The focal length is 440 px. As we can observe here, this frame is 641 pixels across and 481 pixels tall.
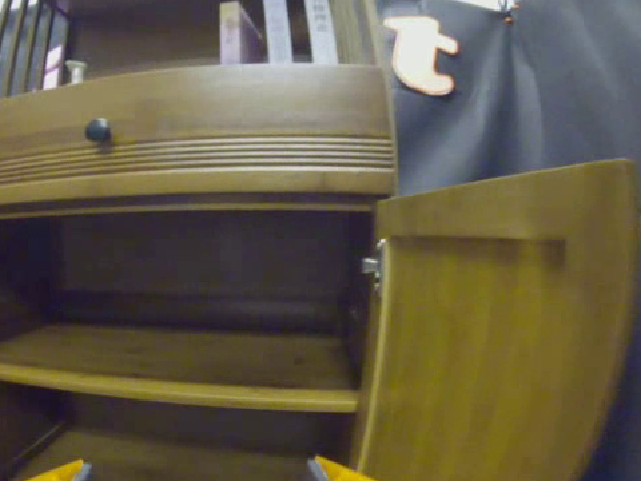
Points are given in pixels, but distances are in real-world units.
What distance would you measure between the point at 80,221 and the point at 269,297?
41.1 centimetres

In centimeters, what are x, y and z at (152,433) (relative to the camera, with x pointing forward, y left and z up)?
(75.5, 33.6, -45.9)

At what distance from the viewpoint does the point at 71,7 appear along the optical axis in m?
0.736

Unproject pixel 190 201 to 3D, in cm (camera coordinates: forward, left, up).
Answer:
(40.2, 12.5, 4.6)

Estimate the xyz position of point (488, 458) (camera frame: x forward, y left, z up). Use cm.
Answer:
(18.8, -9.9, -12.2)

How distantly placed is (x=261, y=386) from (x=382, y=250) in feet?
0.719

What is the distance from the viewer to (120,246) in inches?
29.53

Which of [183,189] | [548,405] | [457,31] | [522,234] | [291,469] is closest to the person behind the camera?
[548,405]

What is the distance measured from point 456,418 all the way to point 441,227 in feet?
0.445

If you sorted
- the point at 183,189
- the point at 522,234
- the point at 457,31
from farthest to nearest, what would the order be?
the point at 457,31 > the point at 183,189 > the point at 522,234

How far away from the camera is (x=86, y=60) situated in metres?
0.799

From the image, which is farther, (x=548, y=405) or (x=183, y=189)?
(x=183, y=189)

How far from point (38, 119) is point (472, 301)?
474 mm

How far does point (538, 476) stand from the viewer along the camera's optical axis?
5.76 inches

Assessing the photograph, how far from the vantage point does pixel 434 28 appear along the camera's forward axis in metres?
1.019

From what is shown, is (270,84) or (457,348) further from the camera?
(270,84)

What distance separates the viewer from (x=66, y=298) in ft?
2.395

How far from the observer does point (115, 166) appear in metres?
0.395

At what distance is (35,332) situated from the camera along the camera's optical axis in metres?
0.594

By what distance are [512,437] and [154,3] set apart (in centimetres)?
103.8

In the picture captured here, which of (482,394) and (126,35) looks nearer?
(482,394)

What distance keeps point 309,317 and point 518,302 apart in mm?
612

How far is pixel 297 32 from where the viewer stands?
70.7 cm
